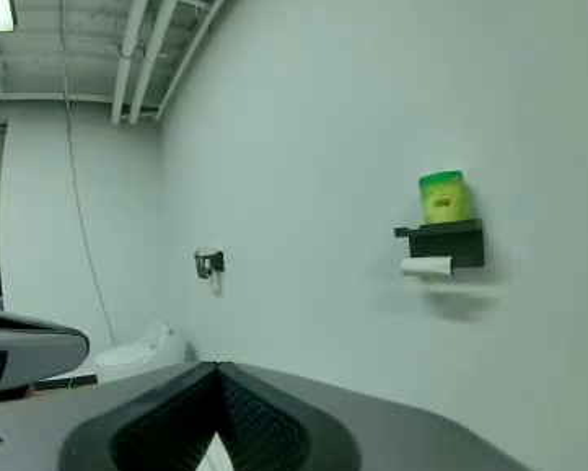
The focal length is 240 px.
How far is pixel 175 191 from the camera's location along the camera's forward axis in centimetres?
193.6

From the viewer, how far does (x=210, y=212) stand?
1424 millimetres

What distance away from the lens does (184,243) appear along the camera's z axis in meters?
1.779

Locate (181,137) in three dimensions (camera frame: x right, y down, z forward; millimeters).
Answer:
(-893, -831, 1793)

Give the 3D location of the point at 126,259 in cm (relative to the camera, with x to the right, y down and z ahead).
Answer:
(-159.2, 24.4, 196.5)

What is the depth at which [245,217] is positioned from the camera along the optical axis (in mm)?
1157

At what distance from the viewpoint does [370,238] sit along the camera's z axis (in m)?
0.705

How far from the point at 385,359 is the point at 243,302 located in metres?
0.734

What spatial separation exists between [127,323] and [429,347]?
7.731 ft

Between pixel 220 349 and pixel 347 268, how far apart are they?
1.066 meters

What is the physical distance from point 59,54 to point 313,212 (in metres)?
2.589

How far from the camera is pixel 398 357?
0.640 metres

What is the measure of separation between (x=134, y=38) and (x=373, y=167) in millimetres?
1778

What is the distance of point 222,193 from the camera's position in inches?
51.60

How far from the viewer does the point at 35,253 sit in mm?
1377

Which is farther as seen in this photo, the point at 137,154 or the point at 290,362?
the point at 137,154

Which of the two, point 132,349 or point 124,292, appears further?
point 124,292

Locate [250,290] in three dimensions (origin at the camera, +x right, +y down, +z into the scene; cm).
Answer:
(-20.3, 26.8, 114.7)

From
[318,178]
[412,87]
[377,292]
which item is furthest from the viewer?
[318,178]

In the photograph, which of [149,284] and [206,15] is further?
[149,284]

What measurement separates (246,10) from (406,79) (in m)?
1.049

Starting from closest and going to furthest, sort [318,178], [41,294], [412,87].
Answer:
[412,87] < [318,178] < [41,294]

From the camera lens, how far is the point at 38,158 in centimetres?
147.3
